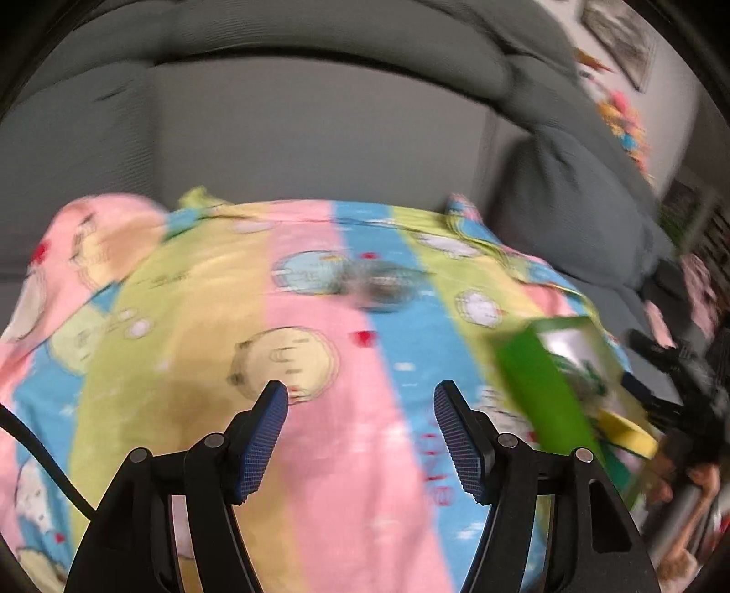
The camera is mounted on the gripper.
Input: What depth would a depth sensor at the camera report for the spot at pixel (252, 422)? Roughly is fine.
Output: roughly 8 centimetres
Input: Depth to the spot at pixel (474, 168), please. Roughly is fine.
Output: roughly 57 centimetres
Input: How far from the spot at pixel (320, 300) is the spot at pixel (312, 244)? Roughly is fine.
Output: roughly 13 centimetres
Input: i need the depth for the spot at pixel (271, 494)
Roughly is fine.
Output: roughly 18 centimetres
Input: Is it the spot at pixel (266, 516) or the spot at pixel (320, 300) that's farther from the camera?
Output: the spot at pixel (320, 300)
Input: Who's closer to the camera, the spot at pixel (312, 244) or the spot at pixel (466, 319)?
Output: the spot at pixel (466, 319)
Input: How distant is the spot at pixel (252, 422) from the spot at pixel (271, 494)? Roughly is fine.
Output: roughly 15 centimetres
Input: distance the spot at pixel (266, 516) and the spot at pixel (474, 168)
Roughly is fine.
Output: roughly 72 centimetres
